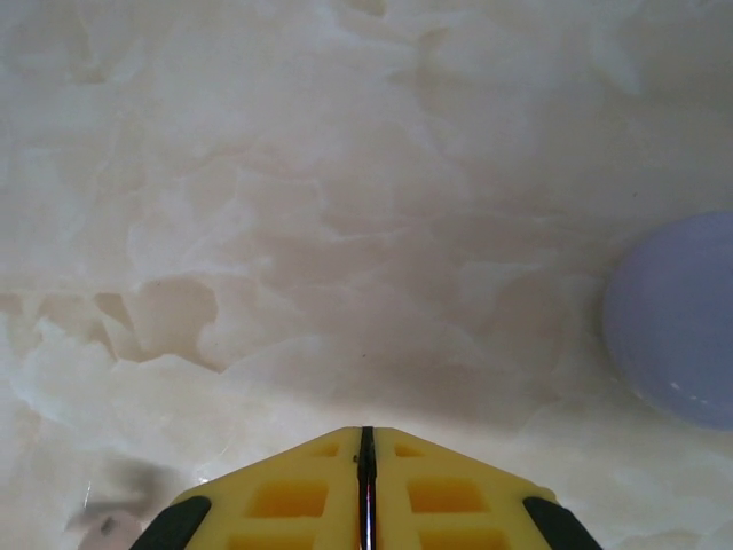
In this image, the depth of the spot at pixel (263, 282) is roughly 5 in.
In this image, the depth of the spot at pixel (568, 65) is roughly 5 in.
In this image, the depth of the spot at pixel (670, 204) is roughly 4 in.
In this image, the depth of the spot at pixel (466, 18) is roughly 5 in.
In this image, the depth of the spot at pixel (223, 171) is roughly 5 in.
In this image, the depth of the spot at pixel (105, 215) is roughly 5 in.
